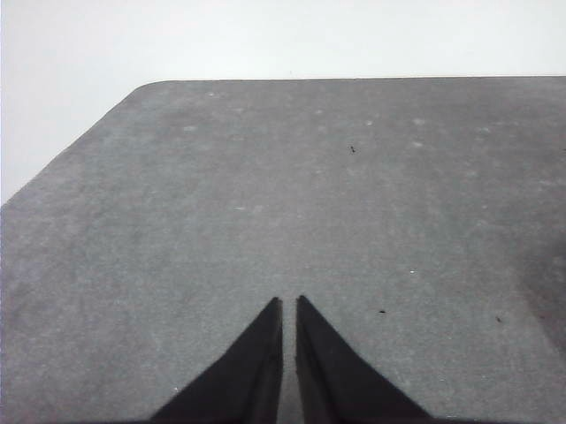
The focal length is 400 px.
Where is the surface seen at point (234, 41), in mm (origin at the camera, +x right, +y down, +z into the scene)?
(-92, -285, 672)

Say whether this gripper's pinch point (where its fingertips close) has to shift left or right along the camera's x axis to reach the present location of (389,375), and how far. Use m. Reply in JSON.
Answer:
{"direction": "right", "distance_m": 0.055}

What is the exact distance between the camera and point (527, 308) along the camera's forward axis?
265 millimetres

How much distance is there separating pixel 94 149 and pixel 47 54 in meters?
0.326

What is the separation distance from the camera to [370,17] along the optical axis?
0.646m

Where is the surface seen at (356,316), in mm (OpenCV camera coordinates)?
(44, 69, 264)

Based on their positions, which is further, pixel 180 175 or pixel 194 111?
pixel 194 111

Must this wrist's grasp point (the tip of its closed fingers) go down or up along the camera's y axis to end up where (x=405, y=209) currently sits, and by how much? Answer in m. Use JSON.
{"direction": "up", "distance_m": 0.032}

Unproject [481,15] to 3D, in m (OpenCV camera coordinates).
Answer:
(0.305, -0.314, 0.641)

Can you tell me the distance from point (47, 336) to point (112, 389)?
6.8cm

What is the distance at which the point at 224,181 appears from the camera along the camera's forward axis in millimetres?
419

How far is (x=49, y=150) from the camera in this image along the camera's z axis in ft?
2.573

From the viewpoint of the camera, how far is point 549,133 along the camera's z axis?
492 millimetres

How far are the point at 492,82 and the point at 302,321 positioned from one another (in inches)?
27.08

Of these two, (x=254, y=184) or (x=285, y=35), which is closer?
(x=254, y=184)

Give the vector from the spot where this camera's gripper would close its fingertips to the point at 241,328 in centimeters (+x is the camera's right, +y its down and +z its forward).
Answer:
(-3.2, 4.5, 13.7)

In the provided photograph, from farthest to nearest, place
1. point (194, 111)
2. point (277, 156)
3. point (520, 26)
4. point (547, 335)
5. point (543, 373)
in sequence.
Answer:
point (520, 26) > point (194, 111) > point (277, 156) > point (547, 335) > point (543, 373)

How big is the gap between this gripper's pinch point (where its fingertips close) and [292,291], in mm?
165

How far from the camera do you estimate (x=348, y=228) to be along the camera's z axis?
0.345 metres

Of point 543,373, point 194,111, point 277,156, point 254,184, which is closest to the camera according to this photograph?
point 543,373

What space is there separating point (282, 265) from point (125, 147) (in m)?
0.296

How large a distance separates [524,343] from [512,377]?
1.14 inches

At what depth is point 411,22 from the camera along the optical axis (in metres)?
0.650

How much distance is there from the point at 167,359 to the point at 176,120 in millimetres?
398

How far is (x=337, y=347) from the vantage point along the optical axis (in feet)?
0.295

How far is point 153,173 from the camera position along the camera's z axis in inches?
17.15

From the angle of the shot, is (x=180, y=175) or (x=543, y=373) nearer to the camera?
(x=543, y=373)
